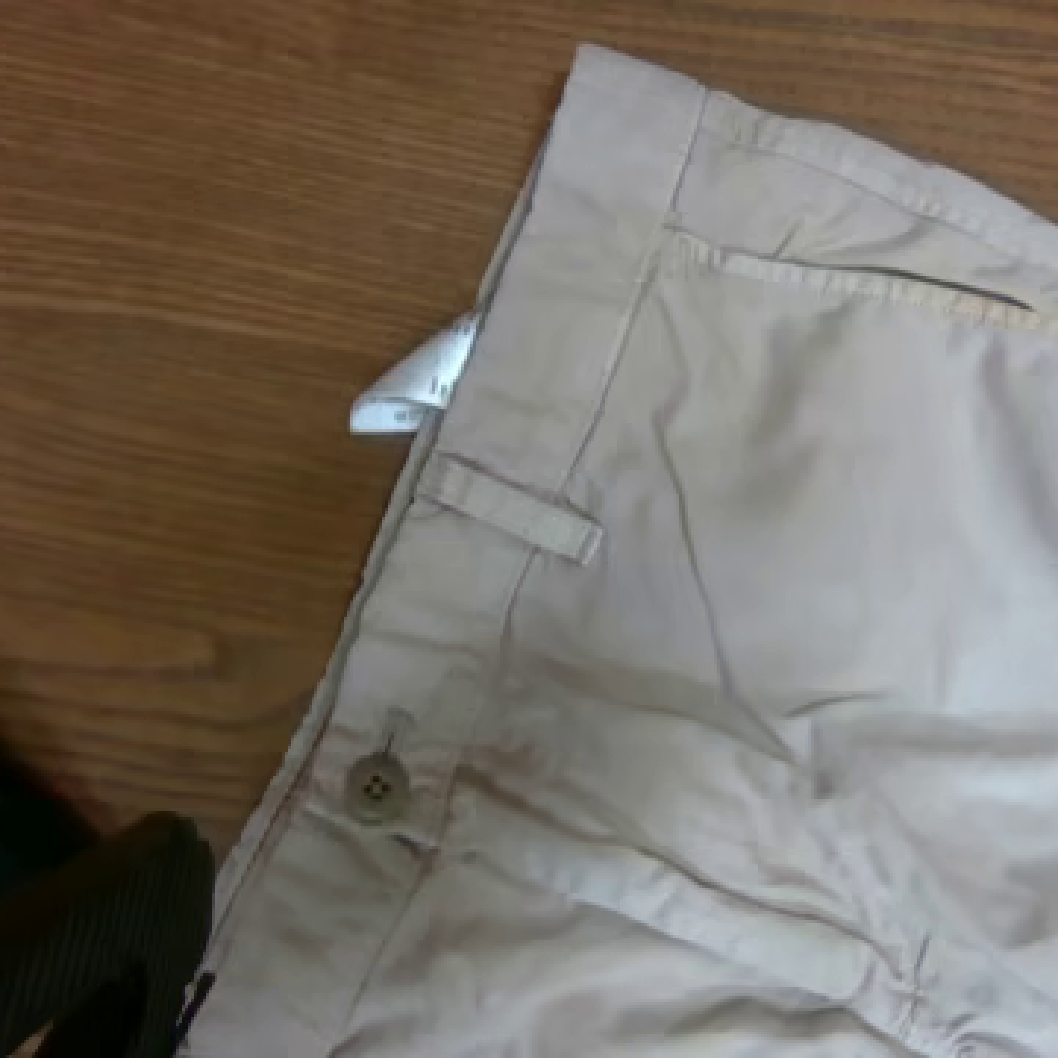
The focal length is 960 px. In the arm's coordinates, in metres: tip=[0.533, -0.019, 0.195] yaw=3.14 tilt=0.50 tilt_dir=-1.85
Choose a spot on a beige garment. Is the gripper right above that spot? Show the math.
Beige garment: pixel (909, 586)
Going straight down, the gripper lands at: (571, 655)
Error right in the image ≈ 0.108 m
Error up in the image ≈ 0.021 m
Image right, in the arm's axes = (cos(yaw), sin(yaw)) = (cos(3.14), sin(3.14)) = (-1.000, 0.002)
Image up, in the arm's axes = (-sin(yaw), cos(yaw)) = (-0.002, -1.000)
Move = error right * image right + error up * image up = 0.108 * (-1.000, 0.002) + 0.021 * (-0.002, -1.000) = (-0.108, -0.021) m
Target = tip + move = (0.533, -0.019) + (-0.108, -0.021) = (0.425, -0.040) m
Distance to move = sqrt((-0.108)^2 + (-0.021)^2) = 0.110 m
Lined up (within 0.02 m)? 0.110 >= 0.02, so no
